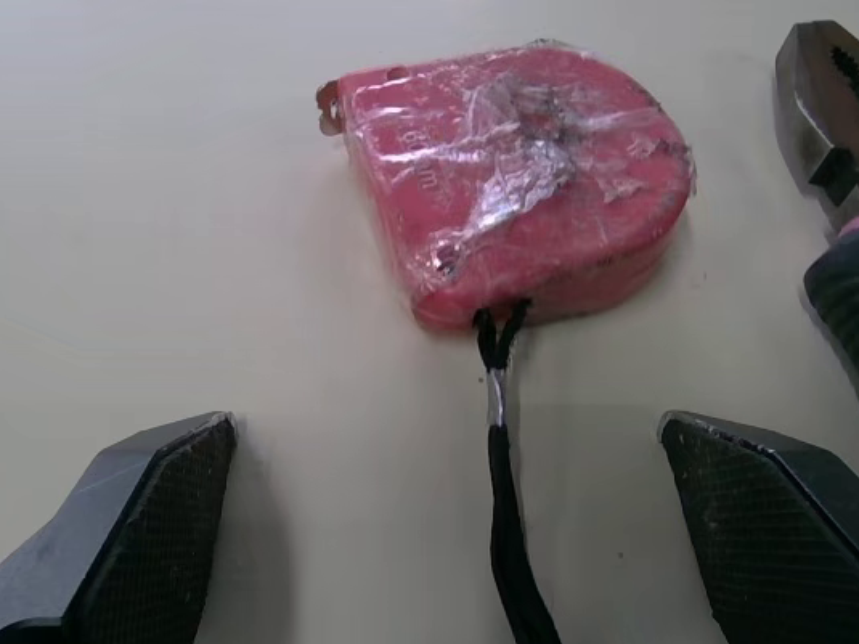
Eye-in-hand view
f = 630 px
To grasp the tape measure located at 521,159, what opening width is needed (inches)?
About 2 inches
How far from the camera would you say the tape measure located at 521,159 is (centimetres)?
About 11 centimetres
